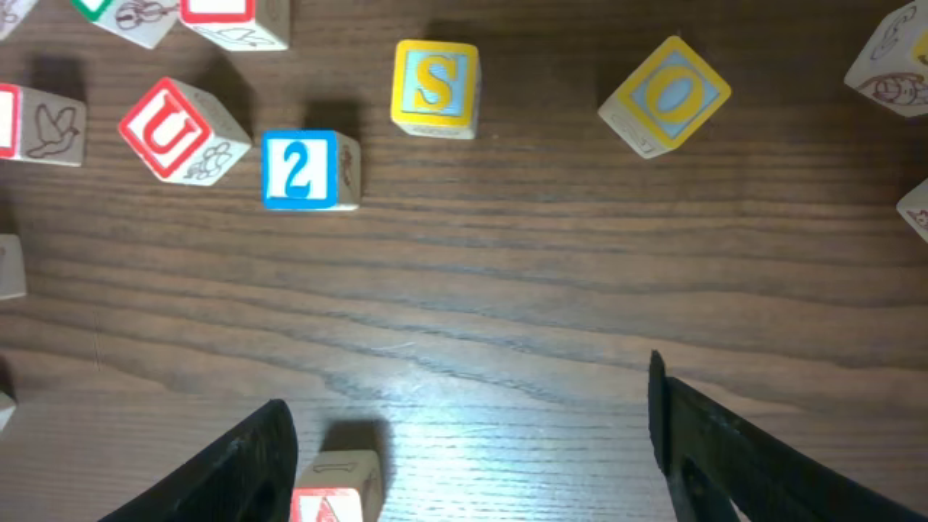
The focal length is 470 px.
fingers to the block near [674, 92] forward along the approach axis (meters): 0.102
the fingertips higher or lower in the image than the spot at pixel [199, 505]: higher
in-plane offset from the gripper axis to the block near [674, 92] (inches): 2.9 to the right and 2.2 up
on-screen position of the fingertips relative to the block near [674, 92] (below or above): below
